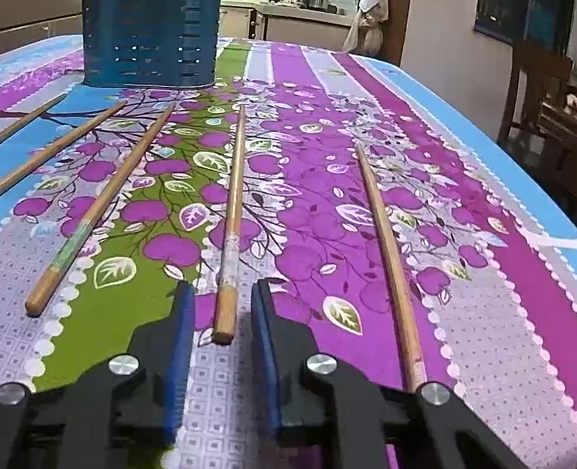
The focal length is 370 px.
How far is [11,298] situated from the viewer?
0.112 m

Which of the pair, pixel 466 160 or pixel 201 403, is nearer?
pixel 201 403

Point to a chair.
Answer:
[537,90]

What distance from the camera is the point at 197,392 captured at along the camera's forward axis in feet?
0.342

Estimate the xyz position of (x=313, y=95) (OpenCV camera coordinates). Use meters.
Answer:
(0.030, -0.150, 0.387)

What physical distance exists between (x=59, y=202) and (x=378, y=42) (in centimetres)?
160.7

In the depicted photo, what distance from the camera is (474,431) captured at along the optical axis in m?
0.063

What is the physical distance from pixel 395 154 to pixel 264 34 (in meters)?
1.600

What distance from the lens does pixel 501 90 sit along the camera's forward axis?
5.179ft

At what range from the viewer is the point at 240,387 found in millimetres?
109

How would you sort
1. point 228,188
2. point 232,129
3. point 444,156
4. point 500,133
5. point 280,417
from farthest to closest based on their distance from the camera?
point 500,133 > point 444,156 > point 232,129 > point 228,188 > point 280,417

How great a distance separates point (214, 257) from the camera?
15.5 cm

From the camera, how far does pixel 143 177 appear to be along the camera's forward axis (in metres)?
0.198

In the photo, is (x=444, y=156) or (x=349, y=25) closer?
(x=444, y=156)

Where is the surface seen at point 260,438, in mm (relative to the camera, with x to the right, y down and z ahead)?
(-6, 59, 96)

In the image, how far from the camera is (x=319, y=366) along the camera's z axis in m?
0.083

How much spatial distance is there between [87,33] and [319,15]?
5.018ft

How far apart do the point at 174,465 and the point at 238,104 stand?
305 millimetres
